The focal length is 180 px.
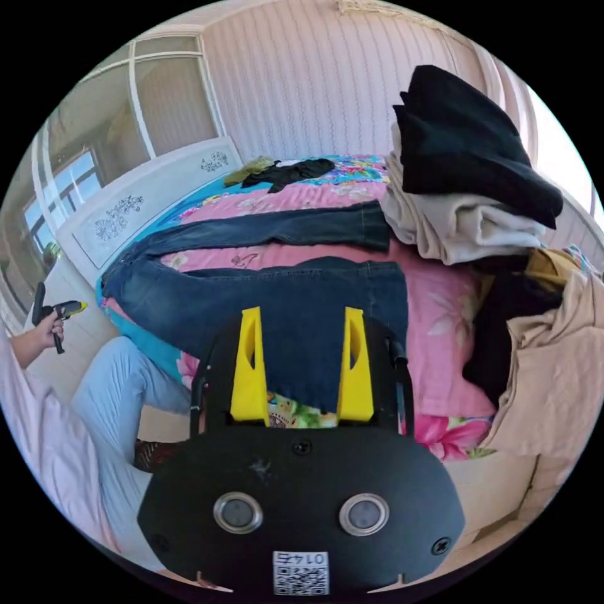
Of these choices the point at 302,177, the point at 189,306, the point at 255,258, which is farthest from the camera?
the point at 302,177

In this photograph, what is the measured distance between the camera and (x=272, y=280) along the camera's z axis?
327 millimetres

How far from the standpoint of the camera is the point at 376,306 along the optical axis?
10.26 inches

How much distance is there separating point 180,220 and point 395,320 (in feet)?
4.211

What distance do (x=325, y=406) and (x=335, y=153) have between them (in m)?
2.191

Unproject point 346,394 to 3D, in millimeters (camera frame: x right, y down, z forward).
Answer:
(17, 35, 65)

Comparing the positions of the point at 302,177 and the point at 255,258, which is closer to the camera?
the point at 255,258

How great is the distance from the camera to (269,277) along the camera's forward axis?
13.07 inches

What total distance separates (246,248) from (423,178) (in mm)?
444

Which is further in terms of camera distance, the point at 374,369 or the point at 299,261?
the point at 299,261

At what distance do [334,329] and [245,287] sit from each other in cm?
19.0

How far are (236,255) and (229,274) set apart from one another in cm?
10.9

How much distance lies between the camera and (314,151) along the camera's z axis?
1.472 metres

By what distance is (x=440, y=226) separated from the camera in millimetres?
193

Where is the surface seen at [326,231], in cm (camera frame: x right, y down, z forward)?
(5.9, -20.2, 43.9)

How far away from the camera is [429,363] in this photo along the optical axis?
20.5 cm

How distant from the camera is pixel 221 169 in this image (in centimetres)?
145.7

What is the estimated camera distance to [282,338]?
25.6 centimetres

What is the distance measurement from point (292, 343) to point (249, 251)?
31.6 cm

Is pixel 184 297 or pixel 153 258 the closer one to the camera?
pixel 184 297

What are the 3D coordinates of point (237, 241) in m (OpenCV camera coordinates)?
(-0.199, -0.198, 0.485)

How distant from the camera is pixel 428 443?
16.2 cm

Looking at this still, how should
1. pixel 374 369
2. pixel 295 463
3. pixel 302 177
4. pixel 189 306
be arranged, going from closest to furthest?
pixel 295 463 < pixel 374 369 < pixel 189 306 < pixel 302 177
